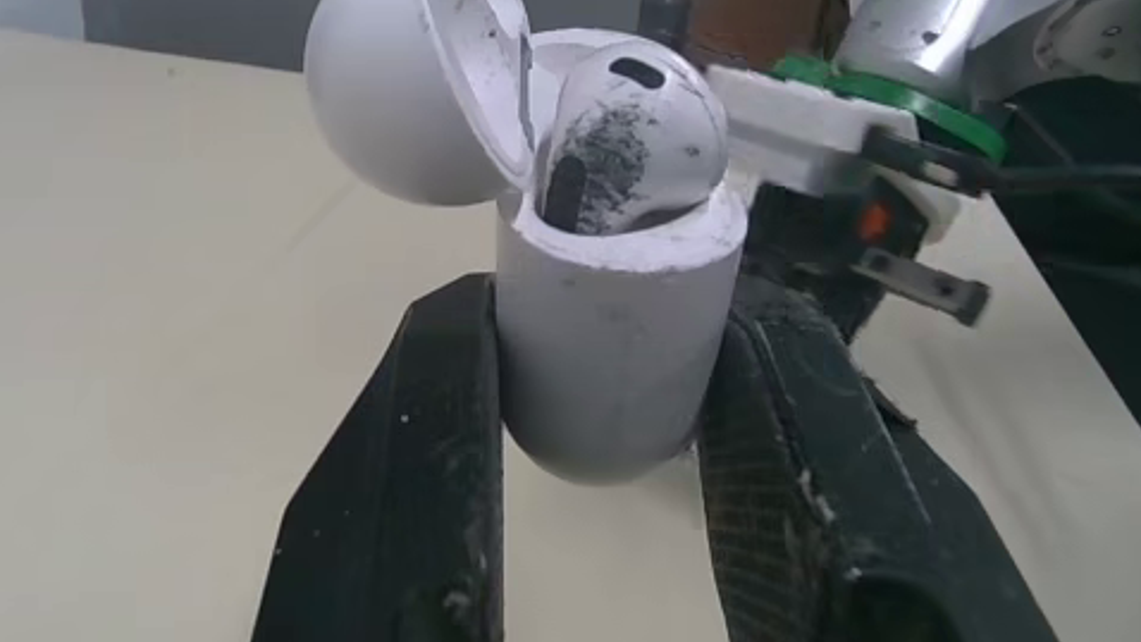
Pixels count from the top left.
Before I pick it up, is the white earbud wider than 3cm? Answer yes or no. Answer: no
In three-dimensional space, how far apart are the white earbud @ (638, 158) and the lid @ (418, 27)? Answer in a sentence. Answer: In the real scene, the white earbud @ (638, 158) and the lid @ (418, 27) are separated by 2.0cm, point to point.
